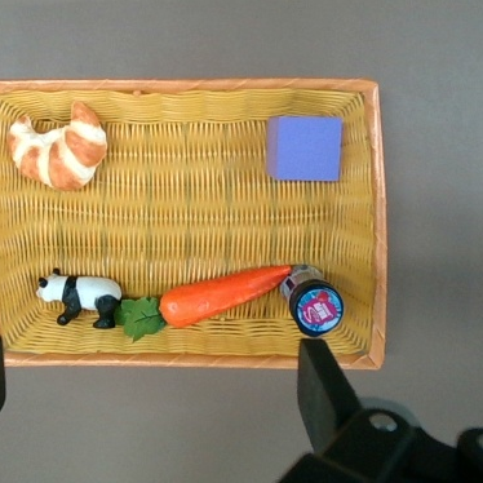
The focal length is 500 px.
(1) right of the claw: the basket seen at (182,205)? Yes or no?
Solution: yes
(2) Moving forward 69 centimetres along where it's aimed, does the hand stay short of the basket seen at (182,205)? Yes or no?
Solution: no
